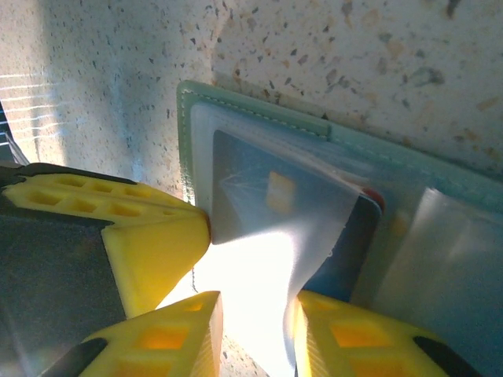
the dark blue credit card camera range: 0.076 m
wrist image vertical delta from the tool axis to the dark blue credit card: Up by 0.027 m
the dark blue credit card left/right of gripper: Right
